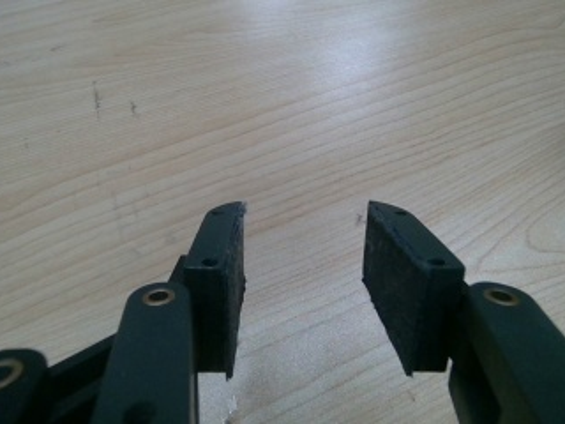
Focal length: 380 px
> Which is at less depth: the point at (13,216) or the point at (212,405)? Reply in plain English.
When the point at (13,216) and the point at (212,405) are compared by distance to the camera, the closer is the point at (212,405).
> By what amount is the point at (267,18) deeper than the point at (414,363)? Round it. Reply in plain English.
Measured from the camera, the point at (267,18) sits behind the point at (414,363) by 0.21 meters.
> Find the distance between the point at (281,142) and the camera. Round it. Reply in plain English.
Looking through the camera, the point at (281,142) is about 0.21 meters away.
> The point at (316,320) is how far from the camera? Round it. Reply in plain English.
The point at (316,320) appears at a camera distance of 0.15 meters.
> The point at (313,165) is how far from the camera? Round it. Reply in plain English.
From the lens, the point at (313,165) is about 0.20 meters away.
